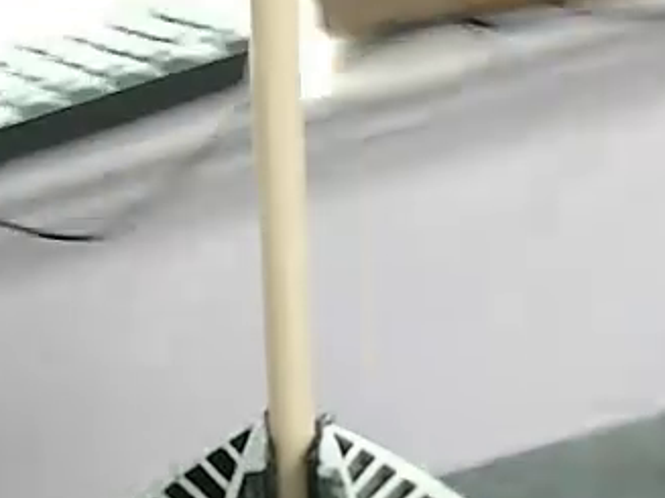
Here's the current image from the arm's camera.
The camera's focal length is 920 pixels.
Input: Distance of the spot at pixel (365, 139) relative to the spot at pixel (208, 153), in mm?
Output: 77 mm
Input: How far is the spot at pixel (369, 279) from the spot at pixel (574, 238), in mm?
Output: 114 mm
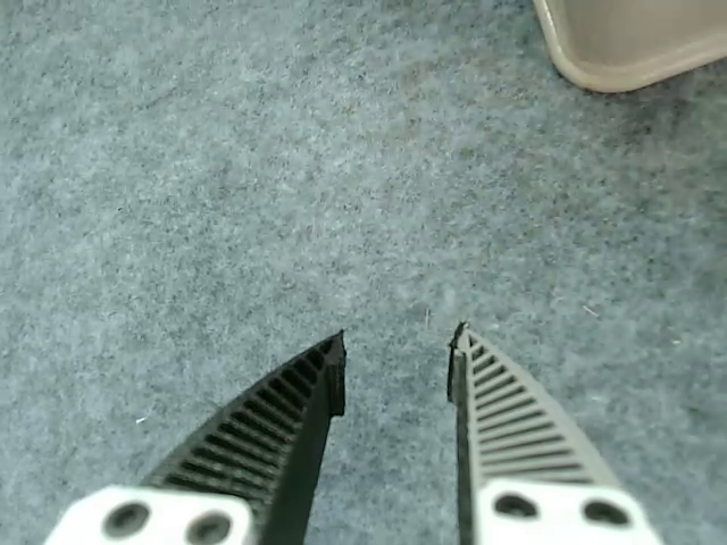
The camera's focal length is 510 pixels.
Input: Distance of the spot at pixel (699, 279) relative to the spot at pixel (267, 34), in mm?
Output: 154 mm
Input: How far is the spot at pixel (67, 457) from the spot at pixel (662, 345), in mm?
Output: 188 mm
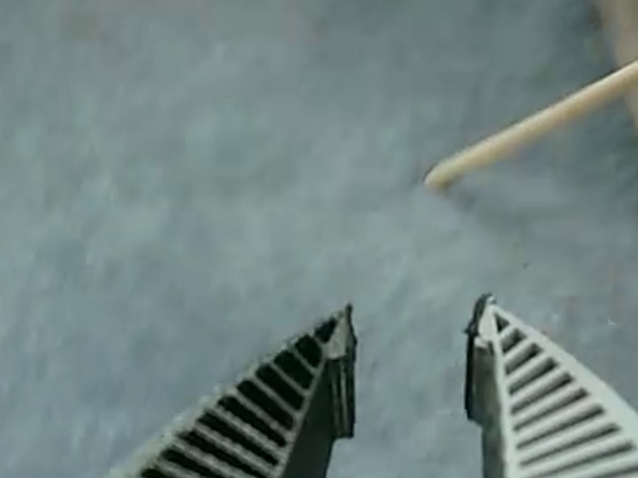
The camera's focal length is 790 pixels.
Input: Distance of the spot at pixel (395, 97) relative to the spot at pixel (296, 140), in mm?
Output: 36 mm
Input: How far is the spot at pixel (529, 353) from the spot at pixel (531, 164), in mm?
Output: 133 mm
